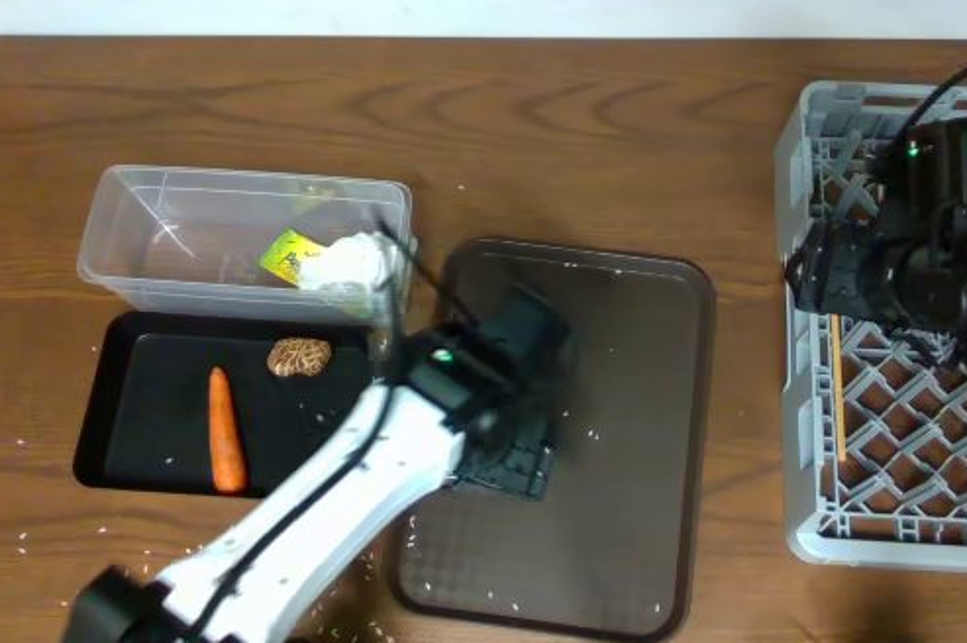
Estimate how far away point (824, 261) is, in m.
0.656
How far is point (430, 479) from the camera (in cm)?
53.1
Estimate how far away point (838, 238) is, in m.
0.635
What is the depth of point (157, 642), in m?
0.447
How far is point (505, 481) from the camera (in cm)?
70.8
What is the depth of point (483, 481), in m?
0.710
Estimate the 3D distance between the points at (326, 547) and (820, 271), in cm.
40.3
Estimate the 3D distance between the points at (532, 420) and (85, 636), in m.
0.377
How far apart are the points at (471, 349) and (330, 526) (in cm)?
18.1
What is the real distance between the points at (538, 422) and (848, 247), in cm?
27.0
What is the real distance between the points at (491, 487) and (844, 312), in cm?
30.0
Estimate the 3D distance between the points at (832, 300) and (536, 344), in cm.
21.4
